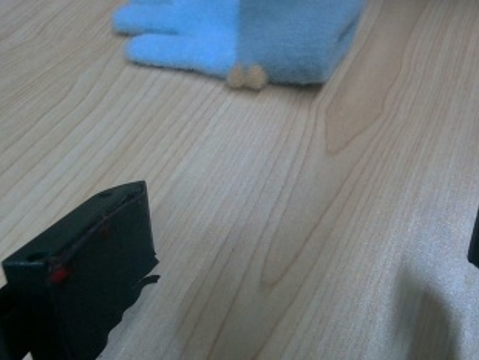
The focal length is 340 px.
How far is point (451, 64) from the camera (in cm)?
16.2
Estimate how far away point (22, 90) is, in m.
0.163
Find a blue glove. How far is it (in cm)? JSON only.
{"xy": [251, 42], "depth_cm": 15.5}
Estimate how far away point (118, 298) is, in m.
0.076
